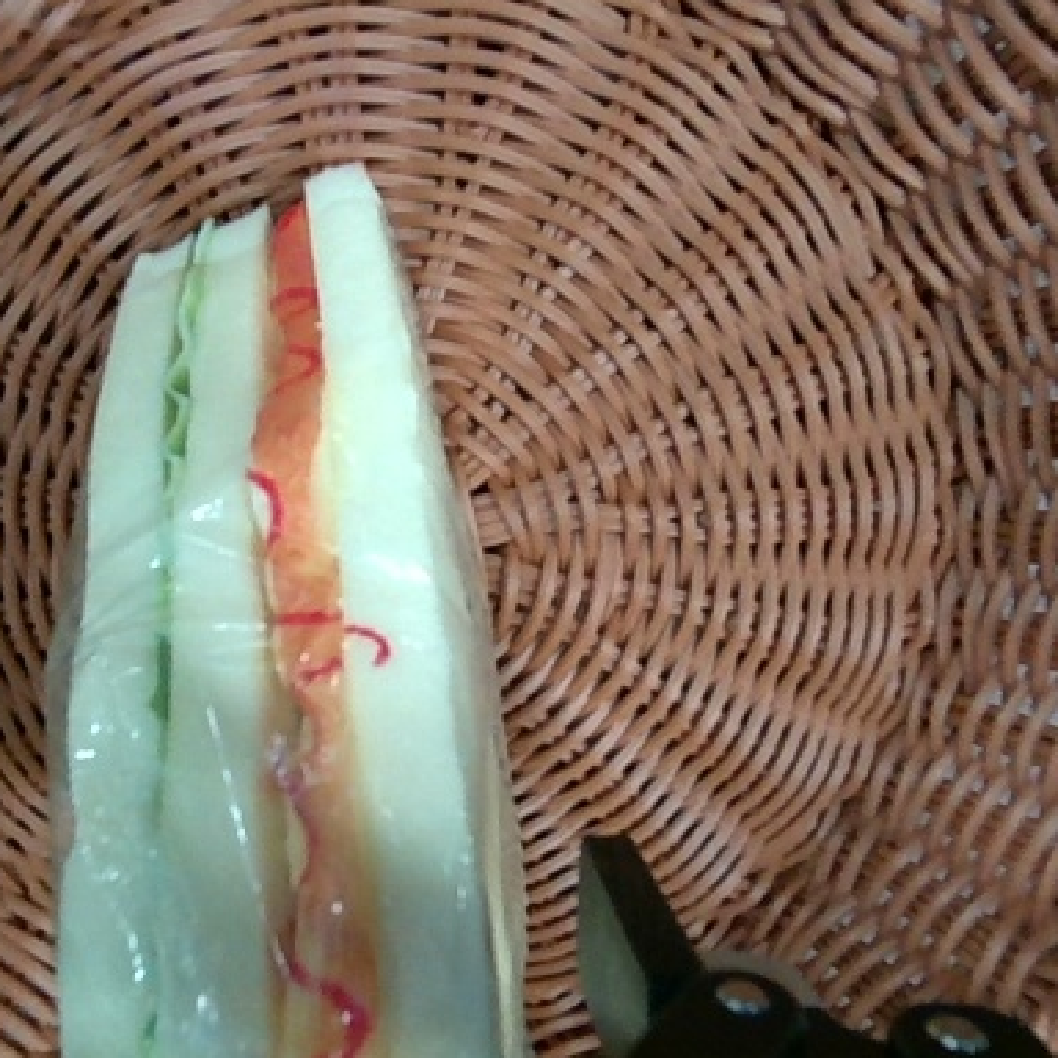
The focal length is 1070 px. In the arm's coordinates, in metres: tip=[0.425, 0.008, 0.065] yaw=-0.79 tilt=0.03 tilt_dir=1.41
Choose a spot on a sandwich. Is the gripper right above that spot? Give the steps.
Sandwich: pixel (285, 731)
Where the gripper would land: (327, 866)
Error right in the image ~ -0.002 m
Error up in the image ~ 0.033 m
Image right, in the arm's axes = (cos(yaw), sin(yaw)) = (cos(-0.79), sin(-0.79)) = (0.704, -0.710)
Image up, in the arm's axes = (-sin(yaw), cos(yaw)) = (0.710, 0.704)
Move = error right * image right + error up * image up = -0.002 * (0.704, -0.710) + 0.033 * (0.710, 0.704) = (0.022, 0.025) m
Target = tip + move = (0.425, 0.008) + (0.022, 0.025) = (0.447, 0.033) m
Length of the move = sqrt(0.022**2 + 0.025**2) = 0.033 m
Lined up (within 0.02 m)? 0.033 >= 0.02, so no
